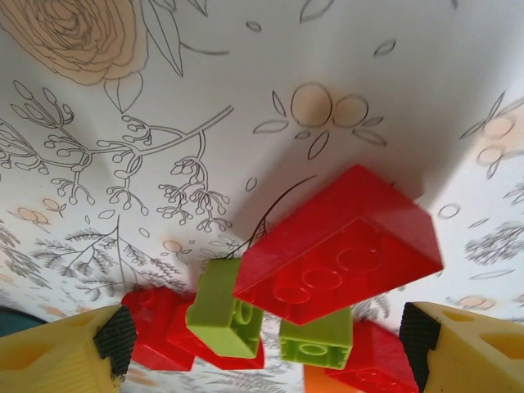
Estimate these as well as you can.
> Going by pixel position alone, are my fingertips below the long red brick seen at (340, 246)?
yes
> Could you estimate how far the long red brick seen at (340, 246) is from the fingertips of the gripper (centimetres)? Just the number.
3.0
